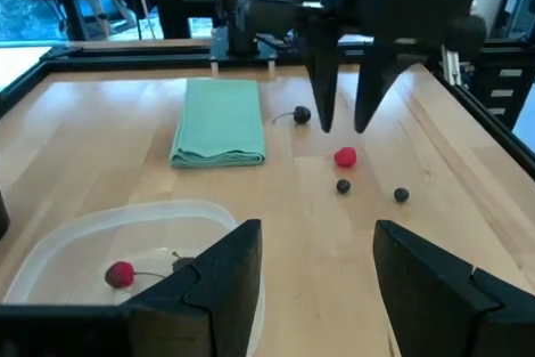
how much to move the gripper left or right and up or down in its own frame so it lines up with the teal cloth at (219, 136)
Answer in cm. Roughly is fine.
10 cm left and 6 cm down
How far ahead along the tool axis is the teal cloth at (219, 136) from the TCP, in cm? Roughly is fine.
37 cm
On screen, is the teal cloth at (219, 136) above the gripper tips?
yes
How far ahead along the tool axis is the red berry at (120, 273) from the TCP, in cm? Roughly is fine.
16 cm
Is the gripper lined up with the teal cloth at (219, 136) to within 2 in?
no
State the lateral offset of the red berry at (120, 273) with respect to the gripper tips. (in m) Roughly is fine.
0.15 m left
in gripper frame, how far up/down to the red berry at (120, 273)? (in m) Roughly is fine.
0.13 m down
